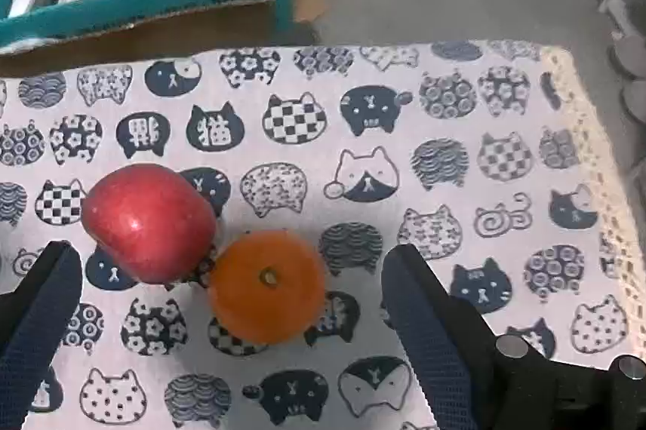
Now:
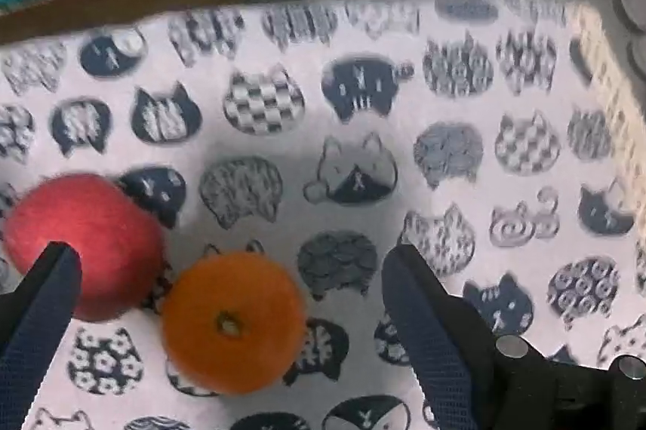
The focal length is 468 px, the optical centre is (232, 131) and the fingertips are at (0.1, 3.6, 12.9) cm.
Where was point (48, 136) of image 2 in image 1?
[114, 140]
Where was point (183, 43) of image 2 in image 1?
[230, 70]
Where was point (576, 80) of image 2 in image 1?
[547, 105]
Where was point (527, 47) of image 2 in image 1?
[505, 79]
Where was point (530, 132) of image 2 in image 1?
[507, 147]
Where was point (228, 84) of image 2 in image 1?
[266, 104]
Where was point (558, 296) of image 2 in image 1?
[533, 276]
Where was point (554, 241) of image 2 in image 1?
[528, 232]
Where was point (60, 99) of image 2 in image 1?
[126, 111]
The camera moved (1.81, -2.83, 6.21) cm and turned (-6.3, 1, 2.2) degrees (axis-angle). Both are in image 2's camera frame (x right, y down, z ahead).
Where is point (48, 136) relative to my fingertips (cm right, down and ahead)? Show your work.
Same point in image 1: (114, 140)
Lens distortion: too large to triangulate
Depth by eye ≈ 26.0 cm
Right of the camera ≈ -10.8 cm
Down from the camera ≈ 0.3 cm
Offset = (right, down, depth) - fingertips = (-10.8, 0.3, 26.0) - (0.1, 3.6, 12.9) = (-10.9, -3.3, 13.1) cm
Would closing now pinch that exact spot? no
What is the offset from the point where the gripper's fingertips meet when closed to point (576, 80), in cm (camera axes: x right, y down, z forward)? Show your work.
Same point in image 1: (547, 105)
Lens distortion: too large to triangulate
Depth by eye ≈ 21.8 cm
Right of the camera ≈ 20.2 cm
Down from the camera ≈ -3.0 cm
Offset = (right, down, depth) - fingertips = (20.2, -3.0, 21.8) - (0.1, 3.6, 12.9) = (20.1, -6.6, 8.9) cm
Would closing now pinch that exact spot? no
